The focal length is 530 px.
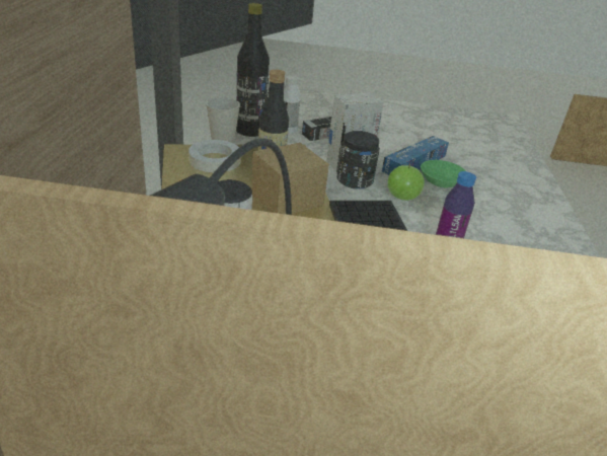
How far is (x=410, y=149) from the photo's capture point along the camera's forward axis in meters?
1.254

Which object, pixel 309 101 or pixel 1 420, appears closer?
pixel 1 420

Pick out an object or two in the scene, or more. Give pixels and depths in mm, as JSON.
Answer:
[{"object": "bowl", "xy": [441, 172], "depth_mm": 1238}, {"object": "box", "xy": [415, 154], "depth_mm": 1233}, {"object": "bottle", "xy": [292, 101], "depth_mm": 1320}]

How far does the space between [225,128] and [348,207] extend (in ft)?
1.262

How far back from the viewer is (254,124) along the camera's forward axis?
1.311 m

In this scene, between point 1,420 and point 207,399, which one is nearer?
point 207,399

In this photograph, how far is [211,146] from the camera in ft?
4.014

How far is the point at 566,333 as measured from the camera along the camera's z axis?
0.402 metres

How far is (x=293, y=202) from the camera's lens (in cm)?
103.1

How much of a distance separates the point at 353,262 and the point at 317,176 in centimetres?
65.5

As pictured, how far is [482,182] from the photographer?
123.2 centimetres

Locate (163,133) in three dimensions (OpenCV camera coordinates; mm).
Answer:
(-615, -417, 2347)

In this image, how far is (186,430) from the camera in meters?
0.522

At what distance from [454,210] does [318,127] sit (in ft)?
1.684

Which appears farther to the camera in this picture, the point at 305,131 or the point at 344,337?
the point at 305,131

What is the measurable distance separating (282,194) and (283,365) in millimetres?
578

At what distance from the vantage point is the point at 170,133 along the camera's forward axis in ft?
7.687

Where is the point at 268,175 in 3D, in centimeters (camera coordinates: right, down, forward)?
(-6.8, -9.9, 101.8)
